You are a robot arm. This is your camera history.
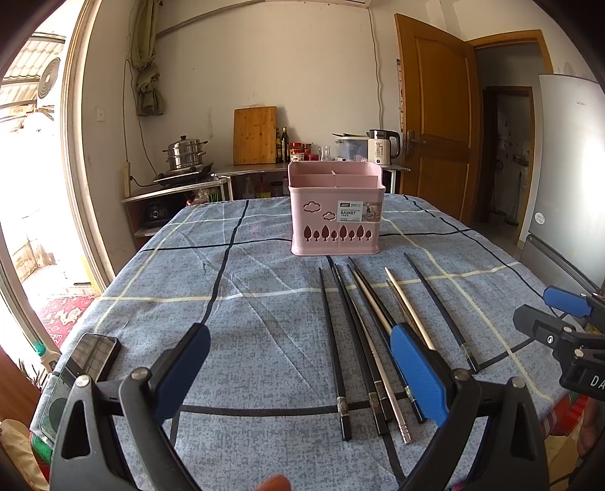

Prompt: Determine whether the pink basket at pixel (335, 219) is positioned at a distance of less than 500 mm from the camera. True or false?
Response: True

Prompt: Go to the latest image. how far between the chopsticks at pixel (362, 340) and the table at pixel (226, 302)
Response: 163 mm

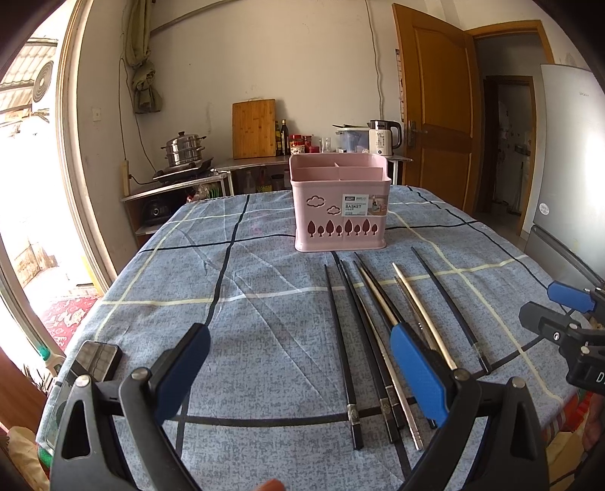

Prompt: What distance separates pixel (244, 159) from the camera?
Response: 1422 mm

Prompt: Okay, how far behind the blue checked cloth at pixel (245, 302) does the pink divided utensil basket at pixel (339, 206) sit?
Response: 64 mm

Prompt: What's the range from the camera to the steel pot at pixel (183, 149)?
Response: 1198 mm

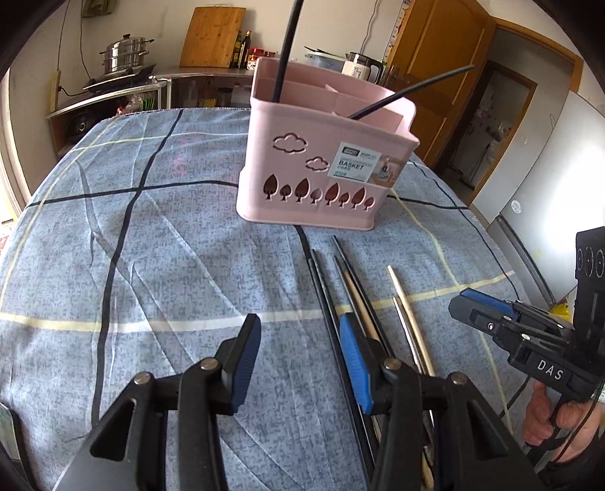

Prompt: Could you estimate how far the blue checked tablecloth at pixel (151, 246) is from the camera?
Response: 162 mm

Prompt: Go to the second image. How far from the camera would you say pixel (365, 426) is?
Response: 133 mm

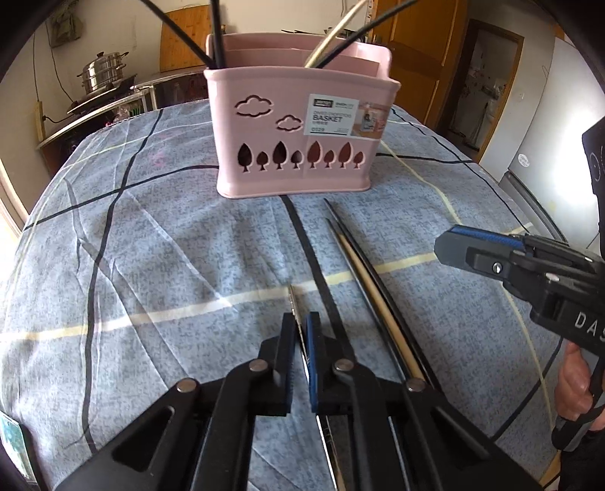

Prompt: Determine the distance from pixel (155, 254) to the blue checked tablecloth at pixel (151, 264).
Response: 9 mm

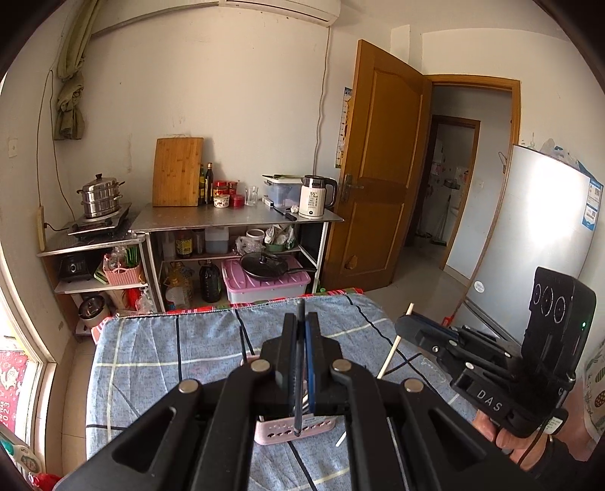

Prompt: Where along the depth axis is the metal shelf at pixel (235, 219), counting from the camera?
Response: 1194 mm

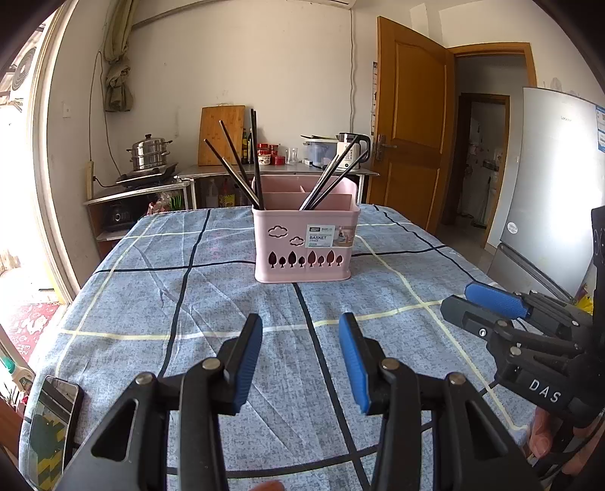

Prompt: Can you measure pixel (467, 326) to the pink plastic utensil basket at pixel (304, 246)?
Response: 238 mm

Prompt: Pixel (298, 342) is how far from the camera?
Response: 243 mm

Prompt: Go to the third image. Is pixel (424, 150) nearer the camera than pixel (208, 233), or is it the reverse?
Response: Pixel (208, 233)

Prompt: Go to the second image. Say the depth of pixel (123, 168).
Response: 1064 mm

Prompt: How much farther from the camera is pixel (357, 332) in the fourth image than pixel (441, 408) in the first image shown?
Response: 74 mm

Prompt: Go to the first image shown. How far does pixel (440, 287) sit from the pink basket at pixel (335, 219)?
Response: 186 mm

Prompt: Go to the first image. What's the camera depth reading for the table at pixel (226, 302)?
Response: 270 mm

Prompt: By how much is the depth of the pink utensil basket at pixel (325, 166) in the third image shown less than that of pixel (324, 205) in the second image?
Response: 148 mm

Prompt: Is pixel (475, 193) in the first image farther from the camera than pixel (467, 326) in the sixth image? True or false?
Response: True

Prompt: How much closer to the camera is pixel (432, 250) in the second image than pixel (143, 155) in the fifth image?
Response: 788 mm

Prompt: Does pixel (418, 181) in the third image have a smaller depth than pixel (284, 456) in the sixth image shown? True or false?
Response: False

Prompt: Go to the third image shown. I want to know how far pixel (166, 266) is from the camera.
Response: 154 mm

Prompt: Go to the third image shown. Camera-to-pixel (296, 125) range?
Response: 147 mm

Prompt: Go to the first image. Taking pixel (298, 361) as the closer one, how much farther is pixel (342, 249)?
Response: 177 mm

